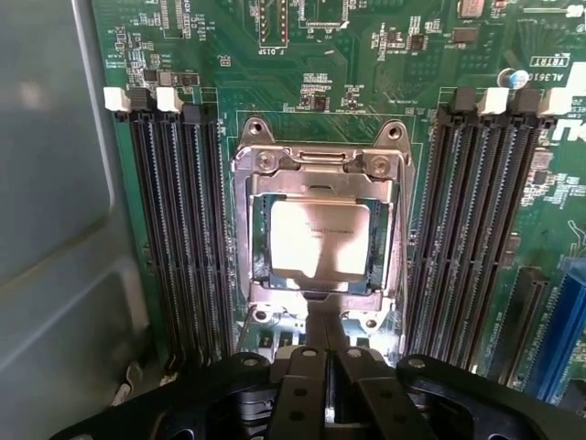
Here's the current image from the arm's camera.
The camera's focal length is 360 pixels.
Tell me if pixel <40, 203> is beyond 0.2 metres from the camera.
no
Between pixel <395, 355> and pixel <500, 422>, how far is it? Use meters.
Straight line: 0.108 metres.
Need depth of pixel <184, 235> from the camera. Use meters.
I'd say 0.172 metres.
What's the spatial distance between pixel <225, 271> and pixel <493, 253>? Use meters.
Roughly 0.122 metres in a straight line.
